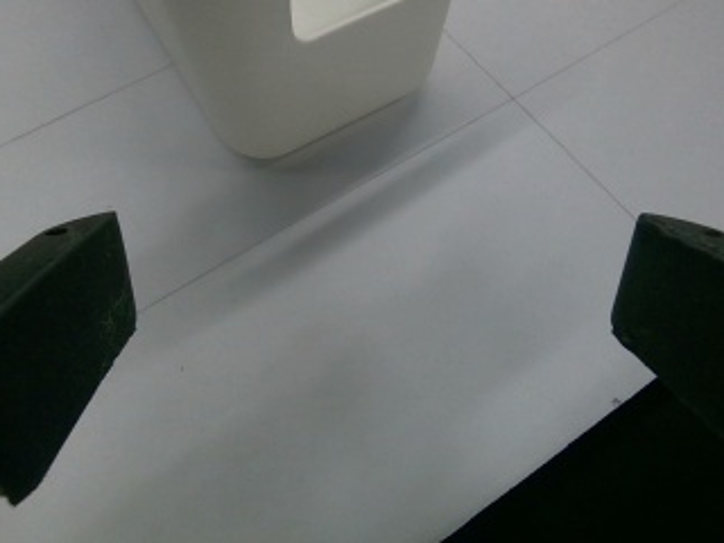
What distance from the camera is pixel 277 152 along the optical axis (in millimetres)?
173

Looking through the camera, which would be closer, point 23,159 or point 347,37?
point 347,37

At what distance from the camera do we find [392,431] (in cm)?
14.2

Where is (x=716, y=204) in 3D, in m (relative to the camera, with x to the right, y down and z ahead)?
(0.123, -0.023, 0.176)

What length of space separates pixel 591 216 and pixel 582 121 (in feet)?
0.137

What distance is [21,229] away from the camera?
0.543ft

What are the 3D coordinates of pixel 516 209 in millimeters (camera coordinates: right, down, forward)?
(54, -22, 173)

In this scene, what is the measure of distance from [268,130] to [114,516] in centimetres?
12.3

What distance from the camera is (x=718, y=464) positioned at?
14.0cm

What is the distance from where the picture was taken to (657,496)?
0.136 metres

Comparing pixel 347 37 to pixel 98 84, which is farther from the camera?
pixel 98 84

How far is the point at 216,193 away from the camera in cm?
17.4

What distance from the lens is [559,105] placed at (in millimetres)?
192

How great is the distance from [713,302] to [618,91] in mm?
159

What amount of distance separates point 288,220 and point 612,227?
0.365ft

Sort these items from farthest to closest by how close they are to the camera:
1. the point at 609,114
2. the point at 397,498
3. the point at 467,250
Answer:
the point at 609,114 > the point at 467,250 > the point at 397,498

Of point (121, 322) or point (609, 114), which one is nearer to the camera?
point (121, 322)

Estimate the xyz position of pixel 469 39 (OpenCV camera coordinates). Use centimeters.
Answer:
(4.4, -9.7, 20.5)

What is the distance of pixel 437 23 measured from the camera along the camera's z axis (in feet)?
0.523

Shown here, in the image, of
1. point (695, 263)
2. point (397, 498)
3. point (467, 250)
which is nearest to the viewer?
point (695, 263)

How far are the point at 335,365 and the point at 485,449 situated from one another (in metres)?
0.049

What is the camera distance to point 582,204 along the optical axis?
0.573 feet

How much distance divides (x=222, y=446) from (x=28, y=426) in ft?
0.271
